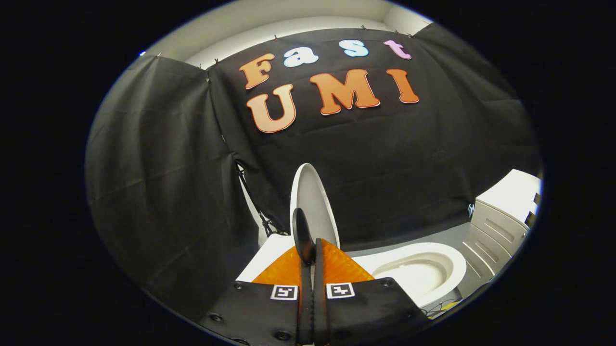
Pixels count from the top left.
Input: How far is the surface at (227, 277) from where the picture was taken (millimetres)? Leave out the unit.
Output: 658
Input: When you look at this photo, can you tell me which of the two, the surface at (207, 171) or the surface at (246, 130), is positioned farther away from the camera that took it?
Output: surface at (246, 130)
Input: depth of the surface at (375, 179)
I need it in millimetres. Leave out the unit.
Output: 943
Input: If I drew a straight line from the surface at (246, 243) to the surface at (227, 277), how long would it be (millimetres)? Leave out the unit.
Output: 329
Input: Please tell me the depth of the surface at (259, 93) as seen from the camera. I need it in millimetres. Leave out the unit.
Output: 886
Input: Please report the distance between the lens and the surface at (252, 163). I need it in millimetres. Leave out the unit.
Output: 1055
Input: What is the Euclidean distance between the surface at (207, 171) and the surface at (252, 163) (millimetres)? Leave out the unit.
Output: 338
Input: How far off is the surface at (246, 243) from whoever took this picture (millimetres)? Leave out the unit.
Output: 948
